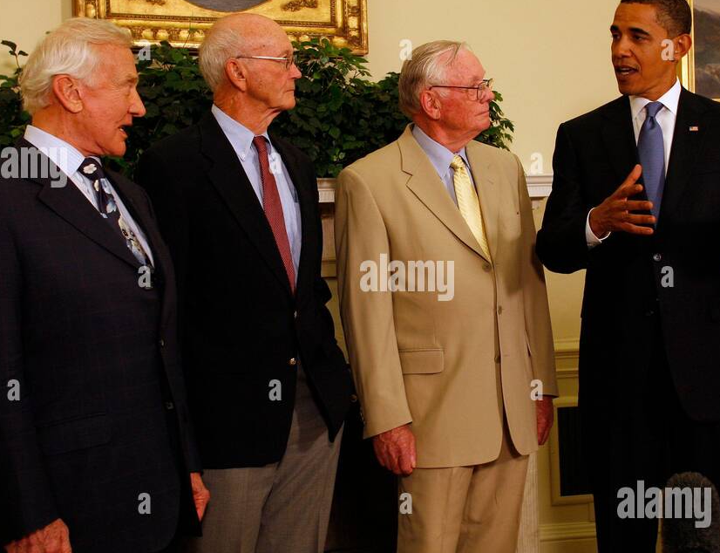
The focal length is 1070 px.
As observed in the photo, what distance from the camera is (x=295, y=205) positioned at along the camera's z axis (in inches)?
113

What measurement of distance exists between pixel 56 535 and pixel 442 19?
10.7ft

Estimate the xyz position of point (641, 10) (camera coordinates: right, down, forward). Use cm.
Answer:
(73, -69, 279)

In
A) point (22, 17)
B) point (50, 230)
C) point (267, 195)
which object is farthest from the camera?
point (22, 17)

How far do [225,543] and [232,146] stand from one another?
3.30 ft

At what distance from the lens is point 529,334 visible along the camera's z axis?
303cm

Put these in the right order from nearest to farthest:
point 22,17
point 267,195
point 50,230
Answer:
point 50,230
point 267,195
point 22,17

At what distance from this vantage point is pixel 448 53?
293 centimetres

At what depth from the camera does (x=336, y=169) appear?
4.01m

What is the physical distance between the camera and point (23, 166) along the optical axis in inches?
86.6

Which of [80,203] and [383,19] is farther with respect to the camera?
[383,19]

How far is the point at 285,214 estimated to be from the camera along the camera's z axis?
2.82 meters

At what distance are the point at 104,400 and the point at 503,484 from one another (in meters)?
1.23

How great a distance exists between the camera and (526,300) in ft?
9.89

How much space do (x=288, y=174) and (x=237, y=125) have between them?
186 millimetres

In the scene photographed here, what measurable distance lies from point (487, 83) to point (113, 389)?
1433mm

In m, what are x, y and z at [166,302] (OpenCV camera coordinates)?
(-0.42, 0.06, 2.33)

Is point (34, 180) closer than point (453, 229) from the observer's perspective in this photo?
Yes

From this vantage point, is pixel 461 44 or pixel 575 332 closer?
pixel 461 44

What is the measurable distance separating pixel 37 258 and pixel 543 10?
10.6 ft

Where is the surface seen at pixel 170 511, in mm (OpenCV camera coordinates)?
(-395, 491, 2240)

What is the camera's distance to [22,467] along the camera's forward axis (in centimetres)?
202

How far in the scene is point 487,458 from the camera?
2.84 meters
